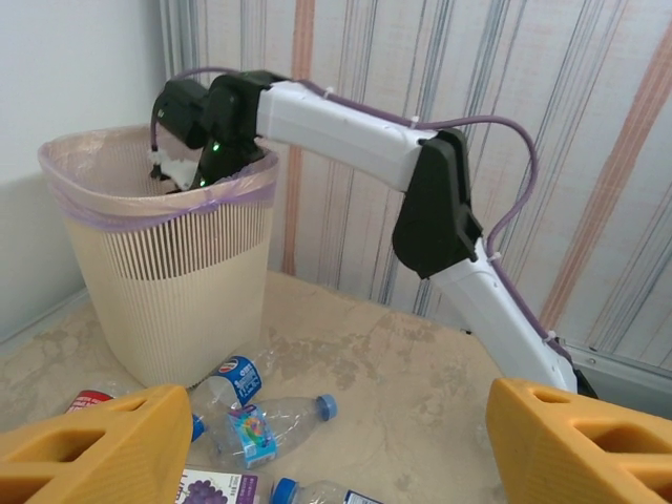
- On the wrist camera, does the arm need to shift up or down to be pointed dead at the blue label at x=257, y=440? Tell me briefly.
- Down, toward the blue label at x=257, y=440.
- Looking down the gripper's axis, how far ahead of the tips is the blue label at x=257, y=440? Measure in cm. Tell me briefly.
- Around 24.8 centimeters to go.
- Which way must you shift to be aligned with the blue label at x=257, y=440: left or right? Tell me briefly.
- That's left.
